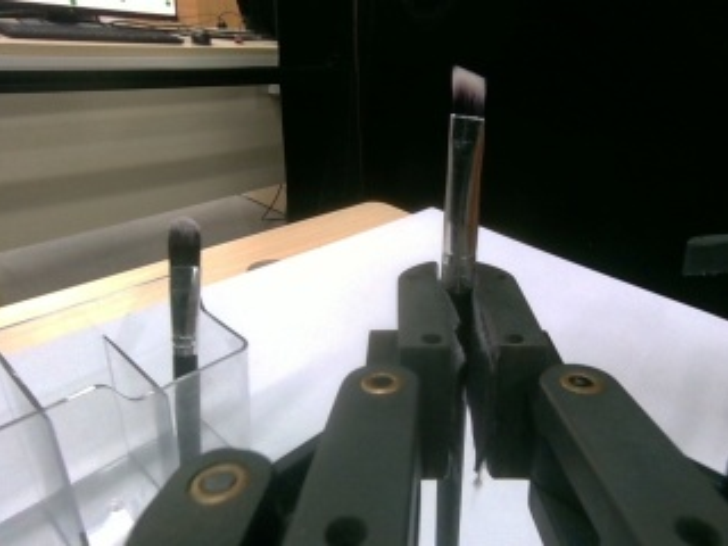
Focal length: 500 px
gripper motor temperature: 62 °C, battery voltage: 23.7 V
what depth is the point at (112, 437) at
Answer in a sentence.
I'd say 20.3 cm.
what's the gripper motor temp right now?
the gripper motor is at 62 °c.
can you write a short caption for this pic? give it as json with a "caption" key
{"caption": "a robot gripper holding a makeup brush above a white surface"}
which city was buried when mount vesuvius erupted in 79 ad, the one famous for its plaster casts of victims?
that was pompeii, in what's now italy.
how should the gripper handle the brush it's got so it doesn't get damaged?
keep a gentle grip on the handle and don't let the bristles press against anything.
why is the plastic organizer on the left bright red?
it isn't red, it's clear
